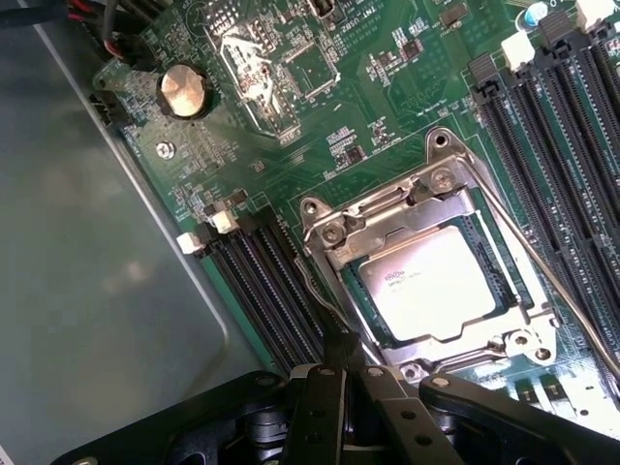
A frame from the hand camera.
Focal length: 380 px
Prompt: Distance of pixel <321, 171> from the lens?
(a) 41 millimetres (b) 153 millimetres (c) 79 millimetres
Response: (b) 153 millimetres

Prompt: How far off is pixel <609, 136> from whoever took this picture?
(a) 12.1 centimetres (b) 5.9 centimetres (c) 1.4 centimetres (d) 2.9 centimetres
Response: (a) 12.1 centimetres

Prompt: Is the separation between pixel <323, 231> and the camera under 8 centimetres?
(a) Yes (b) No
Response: (b) No

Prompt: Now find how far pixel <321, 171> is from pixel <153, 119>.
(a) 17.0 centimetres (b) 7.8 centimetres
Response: (b) 7.8 centimetres

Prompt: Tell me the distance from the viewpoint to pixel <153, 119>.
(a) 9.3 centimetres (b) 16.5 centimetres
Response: (b) 16.5 centimetres

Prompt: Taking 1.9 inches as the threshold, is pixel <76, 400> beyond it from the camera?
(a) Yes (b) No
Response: (a) Yes

